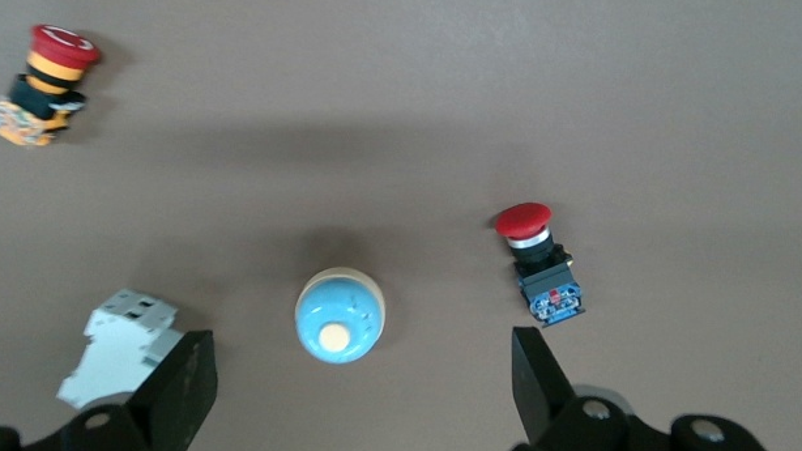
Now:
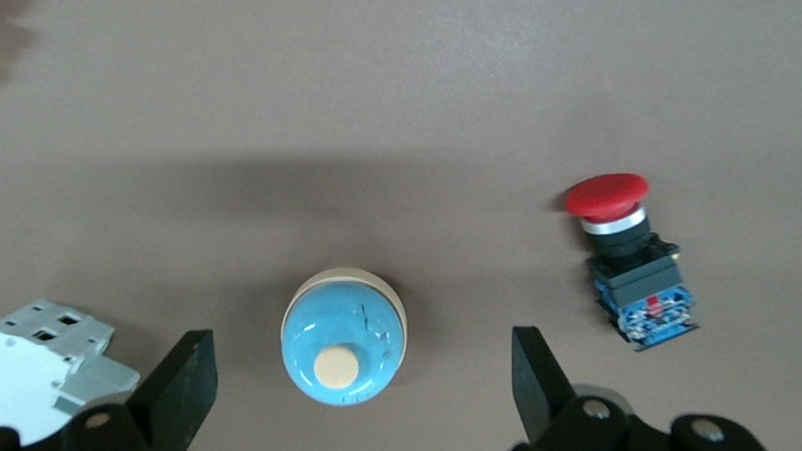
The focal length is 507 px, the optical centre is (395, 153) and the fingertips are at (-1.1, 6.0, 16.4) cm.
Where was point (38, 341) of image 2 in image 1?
[130, 319]
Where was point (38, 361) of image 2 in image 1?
[131, 332]
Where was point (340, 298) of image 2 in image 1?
[337, 290]
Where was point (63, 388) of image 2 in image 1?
[148, 350]
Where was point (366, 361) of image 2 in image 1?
[354, 333]
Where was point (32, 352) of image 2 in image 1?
[126, 326]
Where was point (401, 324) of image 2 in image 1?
[380, 308]
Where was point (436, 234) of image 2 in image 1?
[407, 244]
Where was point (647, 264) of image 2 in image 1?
[550, 268]
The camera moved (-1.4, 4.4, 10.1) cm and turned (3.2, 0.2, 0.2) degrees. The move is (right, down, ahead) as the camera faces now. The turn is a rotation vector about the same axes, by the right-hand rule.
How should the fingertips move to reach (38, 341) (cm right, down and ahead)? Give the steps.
Match in image 1: (130, 319)
Lens distortion: small
Corrected for the turn = (130, 319) rotated by (-3.2, -0.2, -0.2) degrees = (123, 352)
Parallax in x = 123 - 38 = 85 px
Pixels from centre = 123 - 395 = -272 px
Depth = (focal length * move right - pixels from centre * move ahead) / parallax = (507 * (-1.4) - (-272) * 10.1) / 85 = (-709.8 - (-2747.2)) / 85 = 2037.4 / 85 = 24.0 cm
Right of the camera: about -17.1 cm
Down from the camera: about 9.0 cm
Offset = (right, down, depth) - fingertips = (-17.1, 9.0, 24.0) - (-1.1, 6.0, 16.4) = (-16.0, 3.0, 7.6) cm
Between the fingers? no
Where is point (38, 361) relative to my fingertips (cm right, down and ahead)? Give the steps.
Match in image 1: (131, 332)
Lens distortion: small
Corrected for the turn = (131, 332) rotated by (-3.2, -0.2, -0.2) degrees = (124, 366)
Parallax in x = 124 - 38 = 86 px
Pixels from centre = 124 - 395 = -271 px
Depth = (focal length * move right - pixels from centre * move ahead) / parallax = (507 * (-1.4) - (-271) * 10.1) / 86 = (-709.8 - (-2737.1)) / 86 = 2027.3 / 86 = 23.6 cm
Right of the camera: about -16.9 cm
Down from the camera: about 9.8 cm
Offset = (right, down, depth) - fingertips = (-16.9, 9.8, 23.6) - (-1.1, 6.0, 16.4) = (-15.8, 3.8, 7.2) cm
Between the fingers? no
